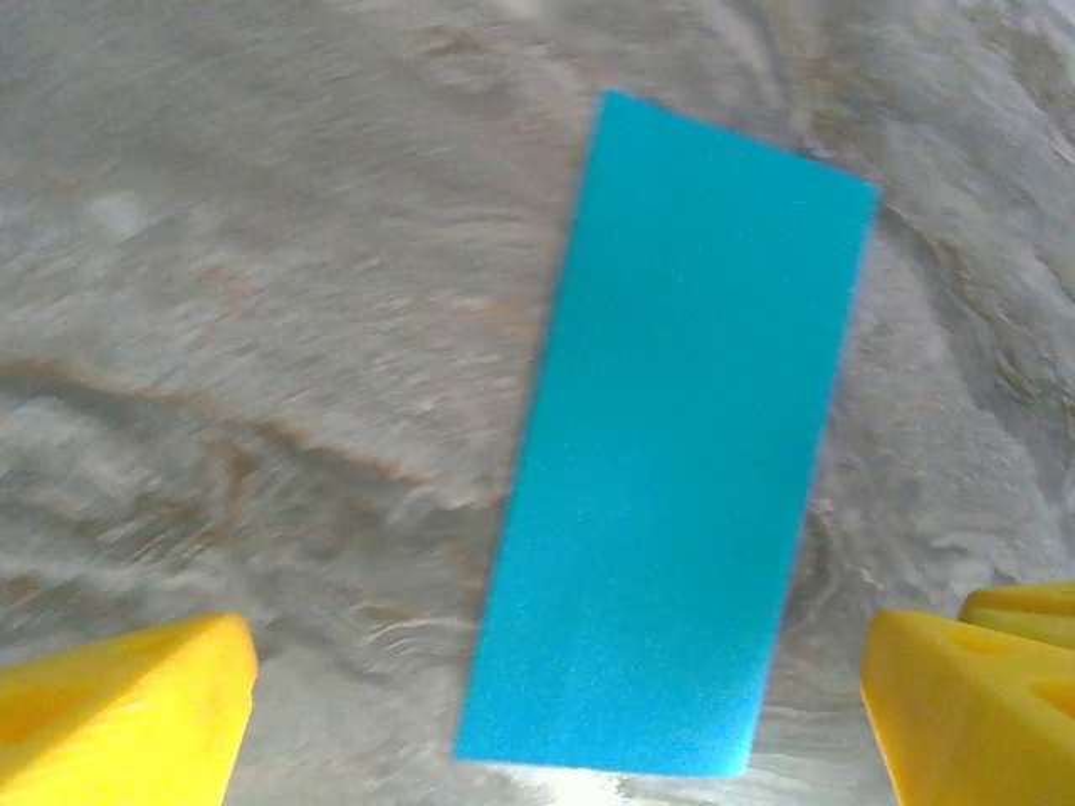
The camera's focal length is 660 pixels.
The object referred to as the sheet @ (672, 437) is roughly 20 cm long.
